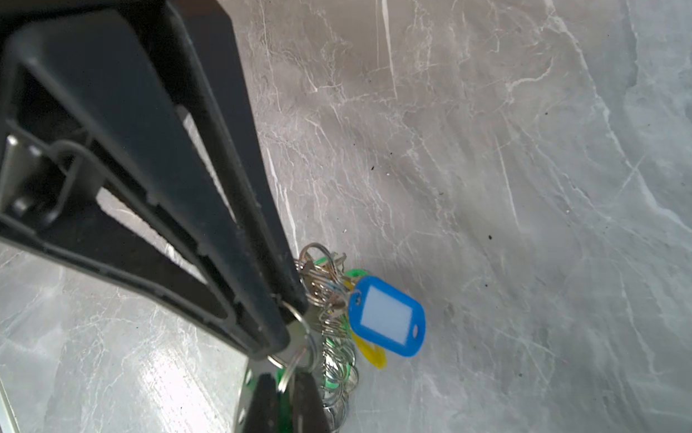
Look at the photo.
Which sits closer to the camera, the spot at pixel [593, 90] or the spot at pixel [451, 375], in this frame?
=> spot at pixel [451, 375]
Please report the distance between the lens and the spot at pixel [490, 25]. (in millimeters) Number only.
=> 322
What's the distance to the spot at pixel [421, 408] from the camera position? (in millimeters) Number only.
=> 242
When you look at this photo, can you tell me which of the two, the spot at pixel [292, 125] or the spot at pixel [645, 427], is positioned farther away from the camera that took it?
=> spot at pixel [292, 125]
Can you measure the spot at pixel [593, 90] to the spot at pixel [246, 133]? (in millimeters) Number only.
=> 293
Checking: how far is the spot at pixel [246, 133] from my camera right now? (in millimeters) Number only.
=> 89
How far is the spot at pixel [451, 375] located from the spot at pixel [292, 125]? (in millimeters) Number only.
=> 207
